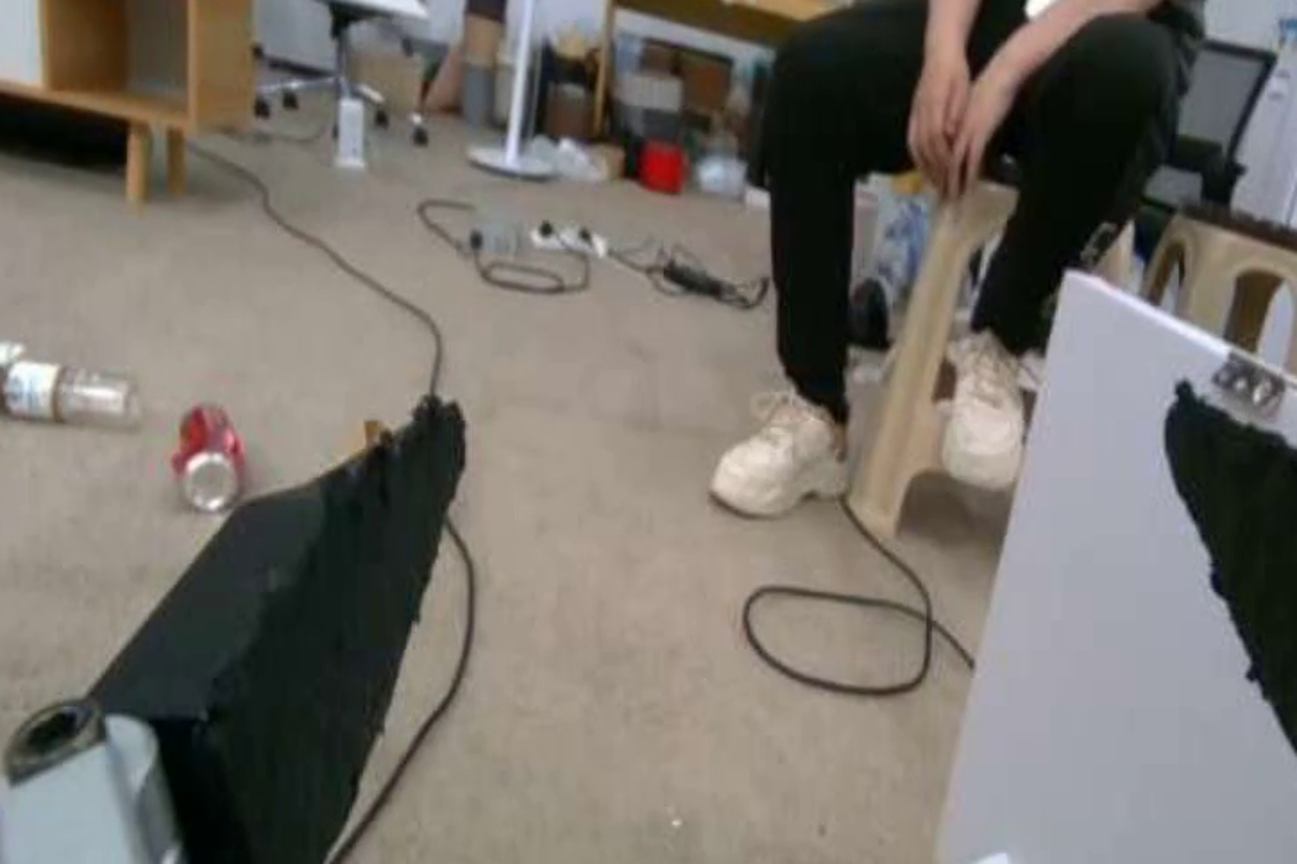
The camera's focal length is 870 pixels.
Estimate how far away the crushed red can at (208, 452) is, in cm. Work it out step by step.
Actual size ~ 11.7 cm
Endpoints: (208, 405), (208, 510)
Size in the image = 510 - 405 = 105 px
Depth = focal length * actual size / size in the image = 870 * 11.7 / 105 = 96.9 cm
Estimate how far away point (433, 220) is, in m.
2.396
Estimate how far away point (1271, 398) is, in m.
0.416
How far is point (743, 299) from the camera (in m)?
2.408
